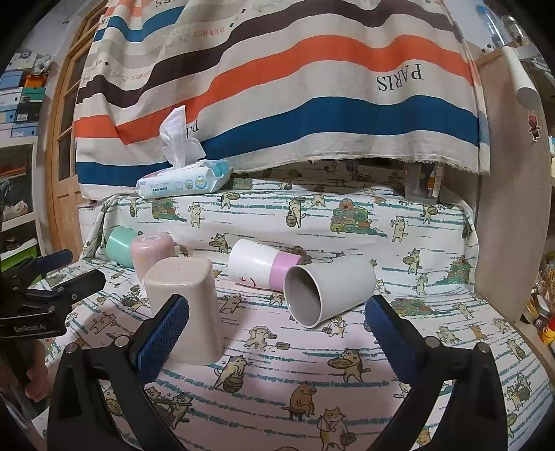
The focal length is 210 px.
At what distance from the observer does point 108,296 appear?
28.8 centimetres

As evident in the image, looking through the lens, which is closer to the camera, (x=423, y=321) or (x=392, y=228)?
(x=423, y=321)

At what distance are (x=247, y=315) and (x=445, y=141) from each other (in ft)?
1.386

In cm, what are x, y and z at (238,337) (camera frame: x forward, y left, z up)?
(23.8, 4.9, -12.7)

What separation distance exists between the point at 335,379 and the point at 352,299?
0.110m

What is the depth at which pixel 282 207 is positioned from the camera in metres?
0.382

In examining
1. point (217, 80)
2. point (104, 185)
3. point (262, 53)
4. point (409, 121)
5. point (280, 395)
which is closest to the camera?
point (280, 395)

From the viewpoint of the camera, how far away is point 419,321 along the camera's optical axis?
24.3 cm

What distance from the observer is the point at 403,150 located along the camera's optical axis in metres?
0.325

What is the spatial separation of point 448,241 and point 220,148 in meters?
0.550

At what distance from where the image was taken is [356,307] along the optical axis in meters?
0.291

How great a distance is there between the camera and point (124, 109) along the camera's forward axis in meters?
0.394

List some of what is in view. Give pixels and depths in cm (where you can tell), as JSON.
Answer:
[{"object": "grey cup", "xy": [327, 289], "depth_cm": 23.1}, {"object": "pink band", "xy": [283, 269]}, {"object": "cat-print cloth", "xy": [277, 375], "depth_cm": 18.2}]

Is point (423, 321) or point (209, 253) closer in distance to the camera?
point (423, 321)

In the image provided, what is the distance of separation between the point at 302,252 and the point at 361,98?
1.023 ft

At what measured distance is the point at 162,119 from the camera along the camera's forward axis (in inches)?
16.19

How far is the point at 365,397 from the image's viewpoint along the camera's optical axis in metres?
0.143

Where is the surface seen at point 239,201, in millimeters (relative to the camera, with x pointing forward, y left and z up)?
(395, 72, 61)
